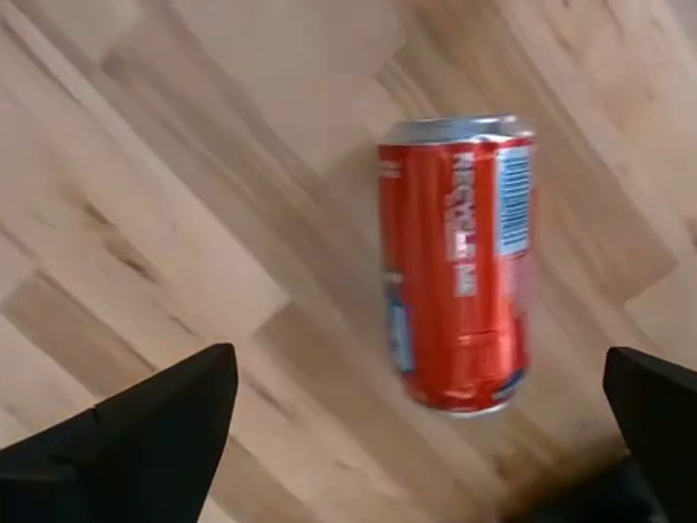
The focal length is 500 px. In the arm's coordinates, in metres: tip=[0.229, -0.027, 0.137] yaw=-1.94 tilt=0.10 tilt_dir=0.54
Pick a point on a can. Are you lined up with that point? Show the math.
Can: at (458, 192)
Where the gripper would land: (433, 259)
Error right in the picture ≈ 0.008 m
Error up in the picture ≈ 0.026 m
Picture right, in the arm's axes = (cos(yaw), sin(yaw)) = (cos(-1.94), sin(-1.94)) = (-0.361, -0.933)
Picture up, in the arm's axes = (-sin(yaw), cos(yaw)) = (0.933, -0.361)
Move = error right × picture right + error up × picture up = 0.008 × (-0.361, -0.933) + 0.026 × (0.933, -0.361) = (0.021, -0.017) m
Goal = tip + move = (0.229, -0.027) + (0.021, -0.017) = (0.250, -0.044) m
Length of the move = √(0.021² + (-0.017)²) = 0.027 m
Lined up (within 0.02 m)? 0.027 ≥ 0.02, so no
